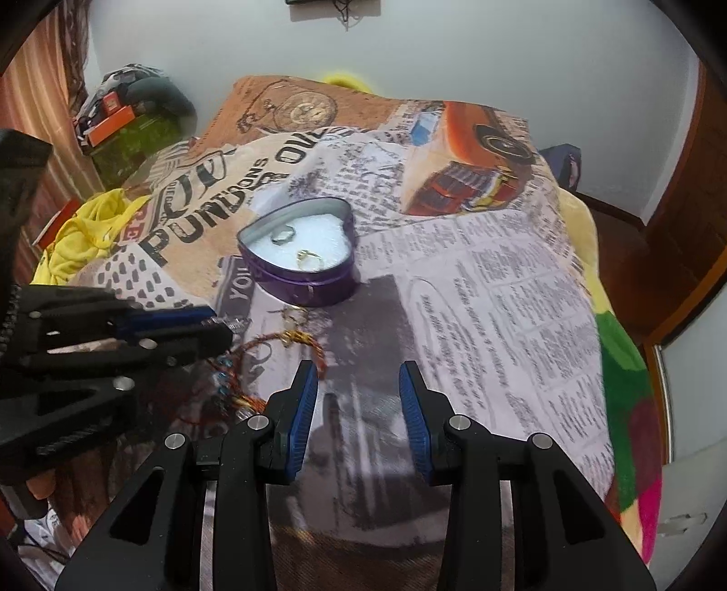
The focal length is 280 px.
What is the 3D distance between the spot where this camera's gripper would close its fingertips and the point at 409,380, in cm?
3.1

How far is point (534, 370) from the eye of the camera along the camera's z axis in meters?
0.149

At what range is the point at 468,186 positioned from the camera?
0.962ft

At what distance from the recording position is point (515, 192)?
0.303m

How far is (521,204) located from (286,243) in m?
0.266

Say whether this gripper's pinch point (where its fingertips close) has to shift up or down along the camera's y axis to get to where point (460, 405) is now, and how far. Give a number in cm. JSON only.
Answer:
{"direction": "down", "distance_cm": 2.1}

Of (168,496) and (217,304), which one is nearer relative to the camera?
(168,496)

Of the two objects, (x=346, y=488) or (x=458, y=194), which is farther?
(x=458, y=194)

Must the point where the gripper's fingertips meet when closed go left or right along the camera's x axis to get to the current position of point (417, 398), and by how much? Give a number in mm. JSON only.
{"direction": "right", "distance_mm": 21}

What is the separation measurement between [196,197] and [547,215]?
0.457 metres

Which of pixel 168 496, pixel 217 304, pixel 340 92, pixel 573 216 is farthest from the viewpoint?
pixel 340 92

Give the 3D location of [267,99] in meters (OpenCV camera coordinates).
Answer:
(-0.191, -0.442, 0.481)

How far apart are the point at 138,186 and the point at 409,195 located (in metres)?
1.061

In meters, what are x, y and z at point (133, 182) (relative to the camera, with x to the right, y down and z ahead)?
(-0.899, -0.478, 0.799)

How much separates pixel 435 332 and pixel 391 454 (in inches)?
3.27

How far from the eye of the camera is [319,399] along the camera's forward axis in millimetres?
151

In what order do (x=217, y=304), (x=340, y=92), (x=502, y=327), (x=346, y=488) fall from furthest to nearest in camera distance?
(x=340, y=92) → (x=217, y=304) → (x=502, y=327) → (x=346, y=488)

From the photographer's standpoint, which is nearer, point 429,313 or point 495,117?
point 429,313

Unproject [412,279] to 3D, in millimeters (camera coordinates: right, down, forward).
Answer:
(44, -16, 212)

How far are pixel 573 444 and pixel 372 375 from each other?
0.132m

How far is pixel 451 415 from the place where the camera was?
83mm

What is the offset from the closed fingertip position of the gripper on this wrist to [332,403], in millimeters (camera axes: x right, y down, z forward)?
(-13, 20, 19)

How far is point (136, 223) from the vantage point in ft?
0.975

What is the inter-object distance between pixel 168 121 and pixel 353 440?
1870mm

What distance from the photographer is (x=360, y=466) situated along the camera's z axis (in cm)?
12.3

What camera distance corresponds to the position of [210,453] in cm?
6.6

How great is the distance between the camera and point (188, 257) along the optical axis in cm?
21.5
